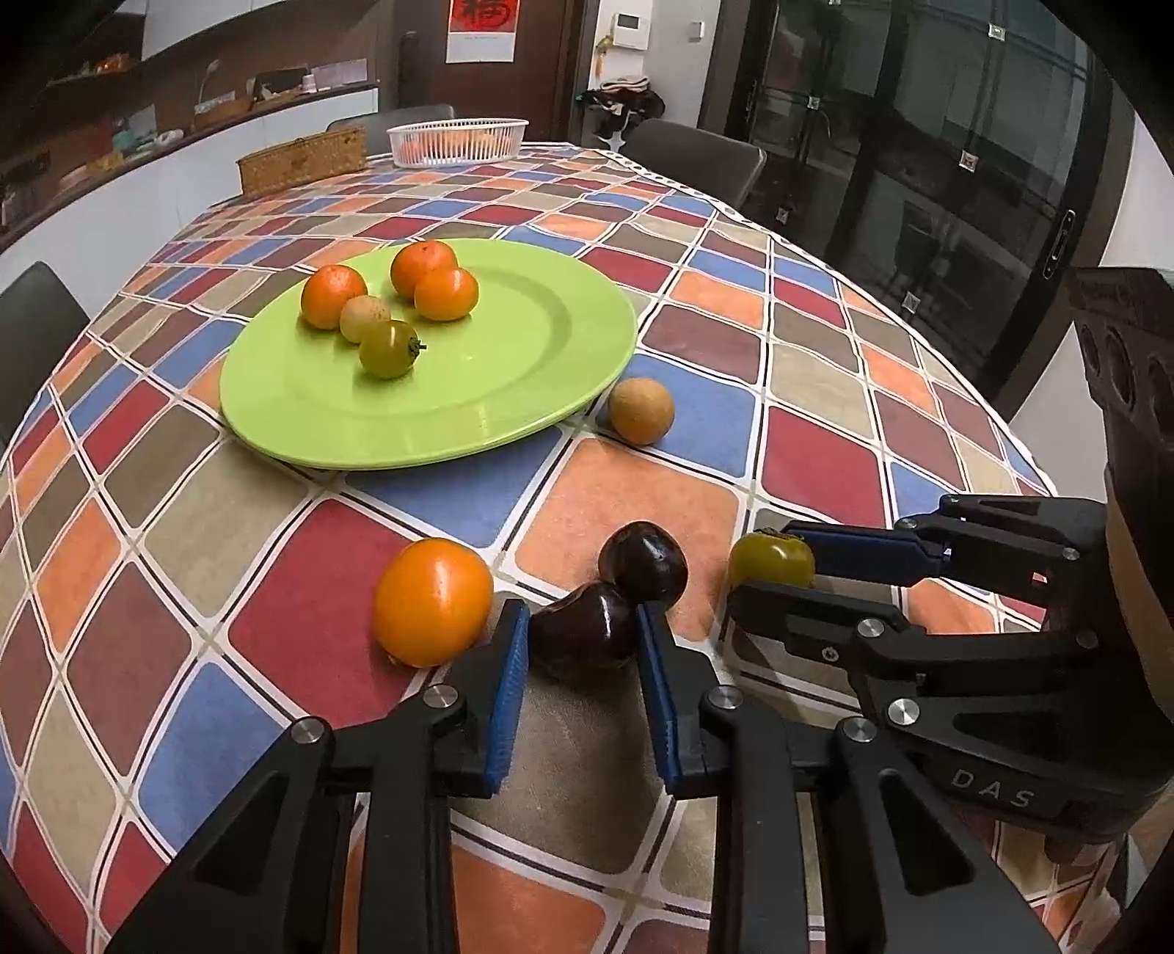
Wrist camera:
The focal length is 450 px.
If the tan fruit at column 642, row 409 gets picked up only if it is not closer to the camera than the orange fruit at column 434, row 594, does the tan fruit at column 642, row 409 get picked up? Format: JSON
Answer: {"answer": "yes"}
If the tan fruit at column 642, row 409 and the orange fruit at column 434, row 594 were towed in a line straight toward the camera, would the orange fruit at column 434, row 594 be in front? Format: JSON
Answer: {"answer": "yes"}
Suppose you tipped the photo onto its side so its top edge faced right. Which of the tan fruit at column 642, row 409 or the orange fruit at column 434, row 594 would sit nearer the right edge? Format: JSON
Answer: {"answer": "the tan fruit"}
